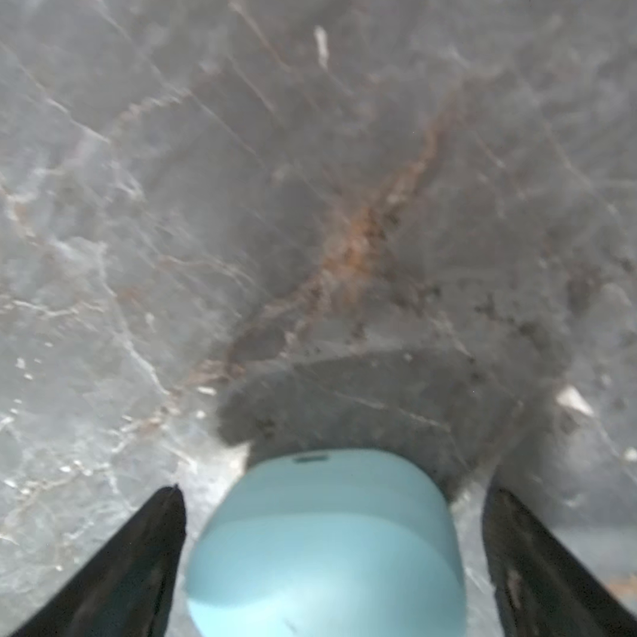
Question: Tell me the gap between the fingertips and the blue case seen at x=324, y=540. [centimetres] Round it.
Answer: 2 cm

